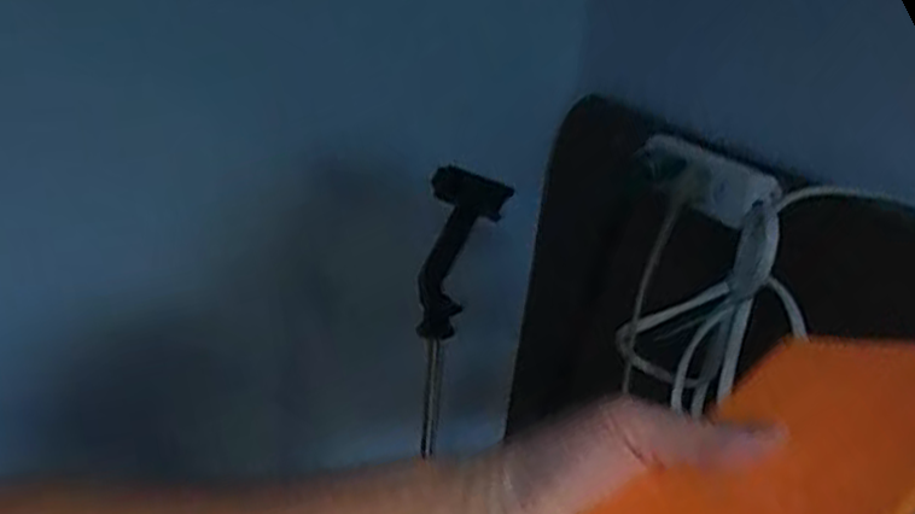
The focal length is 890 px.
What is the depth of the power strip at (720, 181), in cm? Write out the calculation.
Opposite edges: (646, 141), (779, 197)
Real span ≈ 14.9 cm
Span in pixels = √((779 - 646)² + (197 - 141)²) = 144 px
Depth = focal length × real span / span in pixels = 890 × 14.9 / 144 = 92.1 cm
